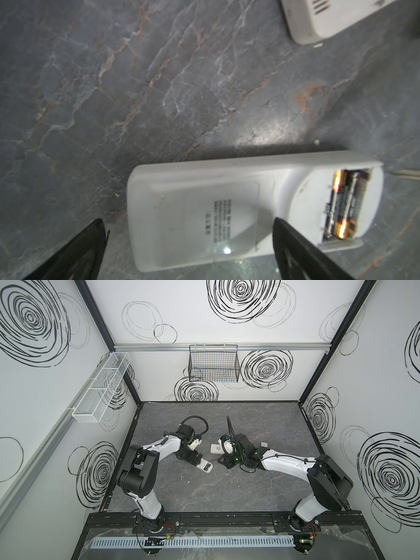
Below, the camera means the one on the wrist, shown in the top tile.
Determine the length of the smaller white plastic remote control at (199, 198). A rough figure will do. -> It's 15 cm long.
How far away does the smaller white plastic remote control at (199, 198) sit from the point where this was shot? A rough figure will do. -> Its depth is about 9 cm.
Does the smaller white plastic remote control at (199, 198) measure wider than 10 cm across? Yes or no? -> No
